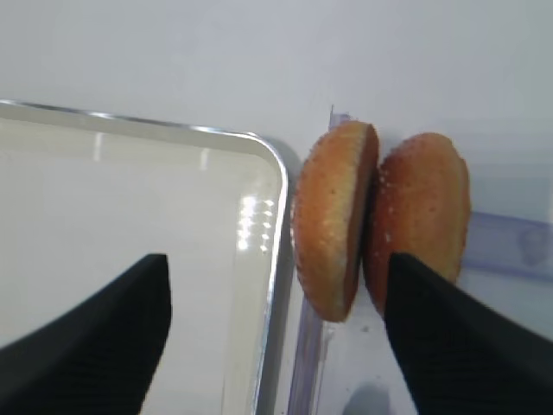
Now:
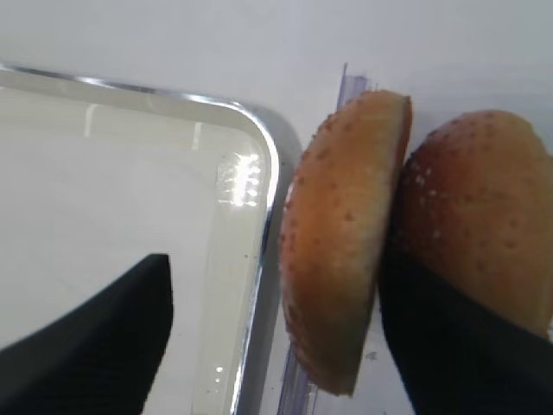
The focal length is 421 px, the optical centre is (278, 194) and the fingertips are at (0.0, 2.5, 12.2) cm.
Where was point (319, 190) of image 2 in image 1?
[314, 179]
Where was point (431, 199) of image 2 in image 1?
[388, 188]
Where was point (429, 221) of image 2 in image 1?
[386, 202]
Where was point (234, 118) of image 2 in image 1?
[252, 146]
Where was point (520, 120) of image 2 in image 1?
[442, 137]
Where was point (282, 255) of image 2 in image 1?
[293, 223]
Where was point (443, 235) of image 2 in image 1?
[394, 209]
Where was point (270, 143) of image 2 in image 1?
[280, 164]
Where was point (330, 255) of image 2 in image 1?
[322, 214]
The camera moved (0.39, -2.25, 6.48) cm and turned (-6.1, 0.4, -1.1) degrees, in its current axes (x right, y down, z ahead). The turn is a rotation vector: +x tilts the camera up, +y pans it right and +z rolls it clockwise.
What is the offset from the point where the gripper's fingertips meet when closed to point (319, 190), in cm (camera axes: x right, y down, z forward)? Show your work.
In image 1: (314, 179)
Lens distortion: small
Corrected for the turn = (314, 179) rotated by (6.1, -0.4, 1.1) degrees = (312, 134)
Parallax in y = 134 − 190 = -56 px
Pixels from centre = 134 − 194 = -60 px
Depth = (focal length × move down − pixels from centre × move ahead) / parallax = (421 × (-2.25) − (-60) × 6.48) / (-56) = (-947.25 − (-388.8)) / (-56) = -558.45 / (-56) = 10.0 cm
Right of the camera = (x − centre x) × depth / focal length = (319 − 278) × 10.0 / 421 = 1.0 cm
Down from the camera = (y − centre y) × depth / focal length = (190 − 194) × 10.0 / 421 = -0.1 cm
From the fingertips = (right, down, depth) − fingertips = (1.0, -0.1, 10.0) − (0.0, 2.5, 12.2) = (1.0, -2.6, -2.2) cm
Between the fingers? no
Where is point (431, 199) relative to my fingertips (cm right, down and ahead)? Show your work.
In image 1: (388, 188)
Lens distortion: small
Corrected for the turn = (388, 188) rotated by (6.1, -0.4, 1.1) degrees = (386, 145)
Parallax in y = 145 − 199 = -54 px
Pixels from centre = 145 − 194 = -49 px
Depth = (focal length × move down − pixels from centre × move ahead) / parallax = (421 × (-2.25) − (-49) × 6.48) / (-54) = (-947.25 − (-317.52)) / (-54) = -629.73 / (-54) = 11.7 cm
Right of the camera = (x − centre x) × depth / focal length = (431 − 278) × 11.7 / 421 = 4.3 cm
Down from the camera = (y − centre y) × depth / focal length = (199 − 194) × 11.7 / 421 = 0.1 cm
From the fingertips = (right, down, depth) − fingertips = (4.3, 0.1, 11.7) − (0.0, 2.5, 12.2) = (4.3, -2.4, -0.5) cm
Between the fingers? no
